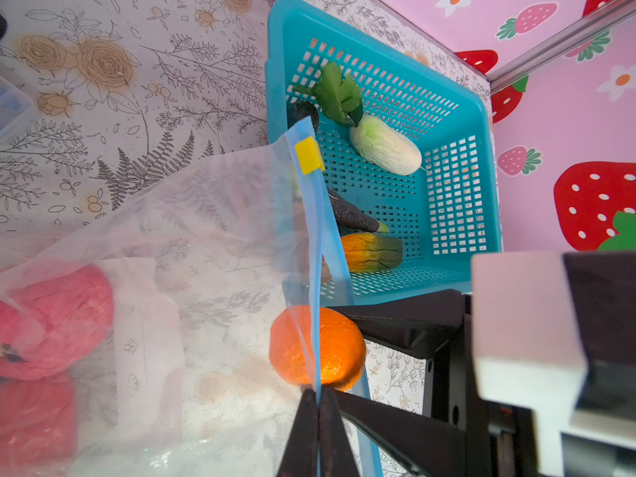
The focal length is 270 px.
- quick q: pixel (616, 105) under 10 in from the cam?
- No.
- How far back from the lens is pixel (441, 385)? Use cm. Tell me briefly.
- The z-distance from the camera to pixel (441, 385) is 15.6 cm.
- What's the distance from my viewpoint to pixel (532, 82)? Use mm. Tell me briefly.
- Pixel (532, 82) appears at a camera distance of 649 mm.
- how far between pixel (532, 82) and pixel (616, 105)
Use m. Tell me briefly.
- The straight-line distance between pixel (532, 82) and pixel (616, 105) is 0.175 m.
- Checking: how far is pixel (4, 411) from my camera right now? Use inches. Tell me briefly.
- Pixel (4, 411) has a depth from the camera of 6.9 in.
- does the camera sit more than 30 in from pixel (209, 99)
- No.
